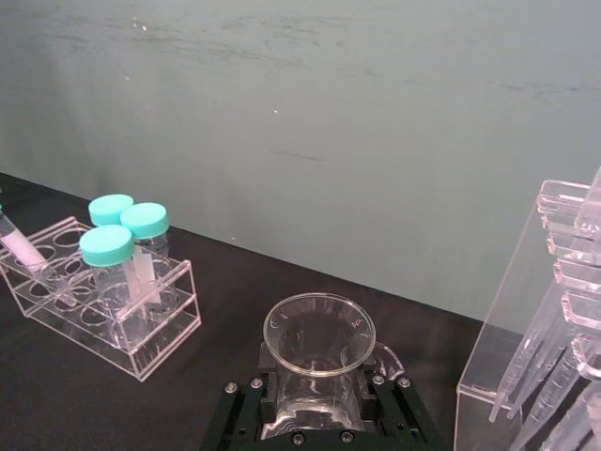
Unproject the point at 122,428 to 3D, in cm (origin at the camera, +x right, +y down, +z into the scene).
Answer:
(-12.8, 14.6, 26.5)

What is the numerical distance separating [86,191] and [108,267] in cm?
109.6

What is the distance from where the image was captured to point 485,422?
0.893 feet

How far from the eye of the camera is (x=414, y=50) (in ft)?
1.922

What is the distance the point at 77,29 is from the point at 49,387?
883 mm

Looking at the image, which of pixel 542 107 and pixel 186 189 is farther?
pixel 186 189

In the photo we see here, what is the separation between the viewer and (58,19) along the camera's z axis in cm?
86.7

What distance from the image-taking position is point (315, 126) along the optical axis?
728 mm

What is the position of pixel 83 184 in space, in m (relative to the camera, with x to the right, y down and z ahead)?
(-0.691, -0.135, 1.175)

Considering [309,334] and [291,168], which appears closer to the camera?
[309,334]

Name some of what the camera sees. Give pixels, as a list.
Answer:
- acrylic stand (583, 275)

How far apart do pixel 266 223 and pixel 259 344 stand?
1.957 ft

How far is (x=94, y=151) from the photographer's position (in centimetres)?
106.1

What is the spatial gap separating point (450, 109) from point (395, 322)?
16.20 inches

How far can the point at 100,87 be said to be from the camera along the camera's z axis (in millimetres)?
919

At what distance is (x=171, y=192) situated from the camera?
1007mm

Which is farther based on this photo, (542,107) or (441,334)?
(542,107)

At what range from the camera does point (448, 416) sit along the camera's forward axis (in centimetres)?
27.8
